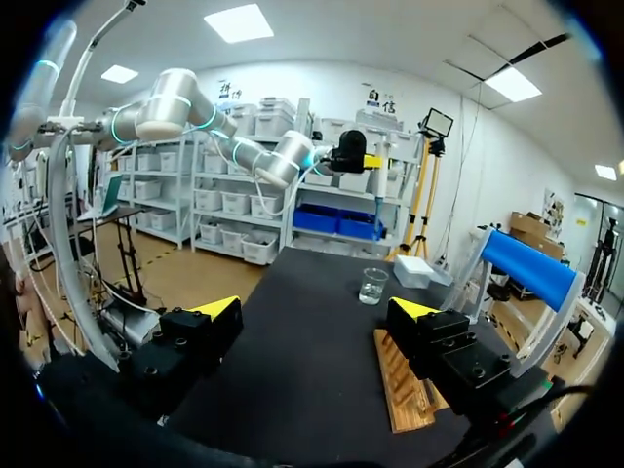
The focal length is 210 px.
camera to the spot at (317, 91) distance pls
Report lengths in metres. Leave out the unit.
2.14
Quick check: how far is the spot at (334, 102) from the rack at (401, 384) (metres)? Leave out the unit.
2.60
For my depth test, please say which of the rack at (401, 384) and the spot at (213, 291) is the farther object.
spot at (213, 291)
Depth of the spot at (308, 237) from the viewer (metres)? Leave out the unit.
2.27
